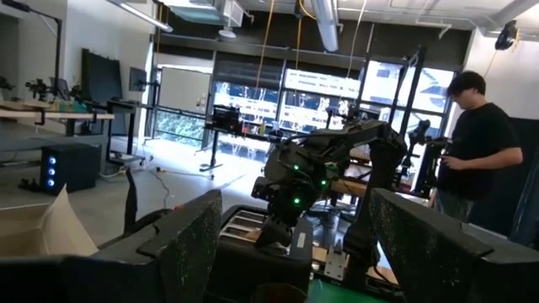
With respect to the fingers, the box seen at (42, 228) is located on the left.
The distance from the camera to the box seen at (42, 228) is 23 cm.
